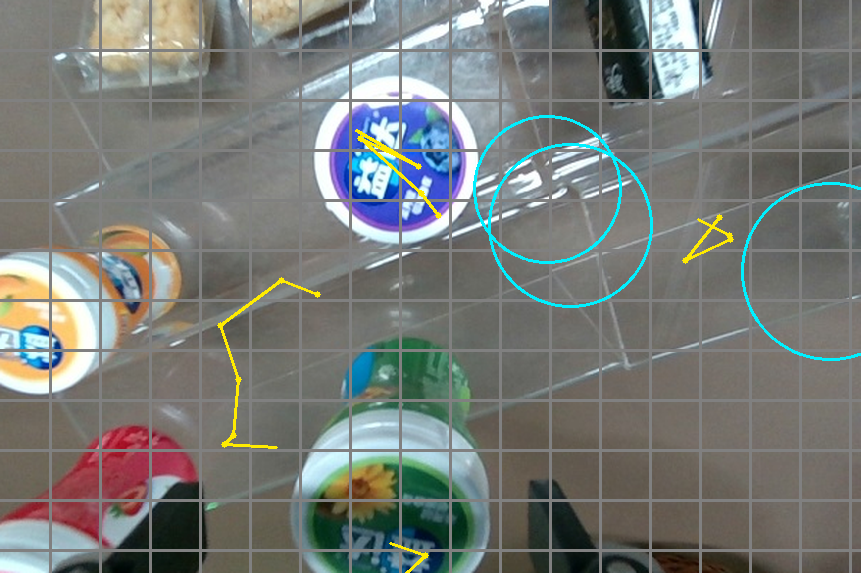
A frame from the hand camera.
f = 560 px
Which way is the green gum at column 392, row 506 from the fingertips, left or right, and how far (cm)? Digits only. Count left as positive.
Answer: -0.6
